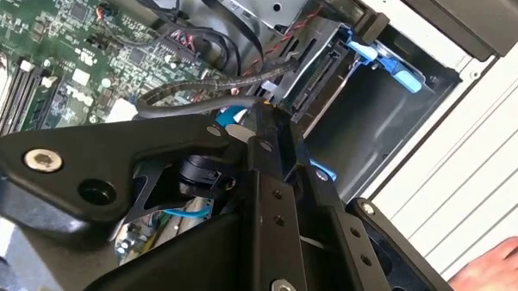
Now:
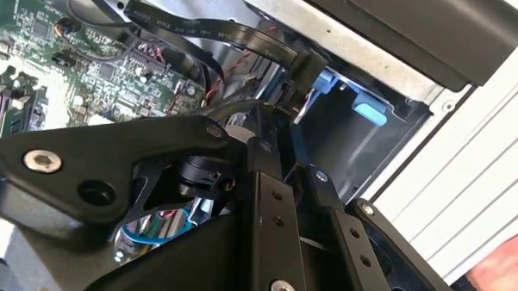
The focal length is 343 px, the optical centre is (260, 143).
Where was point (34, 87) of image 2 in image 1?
[63, 67]
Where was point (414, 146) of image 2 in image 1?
[443, 110]
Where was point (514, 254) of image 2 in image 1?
[495, 264]
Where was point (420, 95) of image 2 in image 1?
[452, 62]
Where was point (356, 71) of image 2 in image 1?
[402, 39]
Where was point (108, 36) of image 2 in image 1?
[142, 23]
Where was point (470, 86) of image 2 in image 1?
[493, 57]
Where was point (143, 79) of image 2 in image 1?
[173, 65]
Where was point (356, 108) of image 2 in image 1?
[395, 76]
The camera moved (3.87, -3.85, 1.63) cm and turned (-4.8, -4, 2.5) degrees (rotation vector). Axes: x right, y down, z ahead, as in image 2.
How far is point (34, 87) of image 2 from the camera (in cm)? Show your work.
Match in image 1: (63, 67)
Lens distortion: small
Corrected for the turn = (63, 67) rotated by (4.8, 4, -2.5) degrees = (86, 48)
Parallax in x = 86 - 34 = 52 px
Pixels from centre = 86 - 260 = -174 px
Depth = (focal length × move right - pixels from centre × move ahead) / parallax = (343 × 3.87 - (-174) × 1.63) / 52 = (1327.41 - (-283.62)) / 52 = 1611.03 / 52 = 31.0 cm
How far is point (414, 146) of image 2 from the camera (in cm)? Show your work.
Match in image 1: (443, 110)
Lens distortion: small
Corrected for the turn = (443, 110) rotated by (4.8, 4, -2.5) degrees = (475, 70)
Parallax in y = 70 - 146 = -76 px
Pixels from centre = 70 - 143 = -73 px
Depth = (focal length × move down - pixels from centre × move ahead) / parallax = (343 × (-3.85) - (-73) × 1.63) / (-76) = (-1320.55 - (-118.99)) / (-76) = -1201.56 / (-76) = 15.8 cm
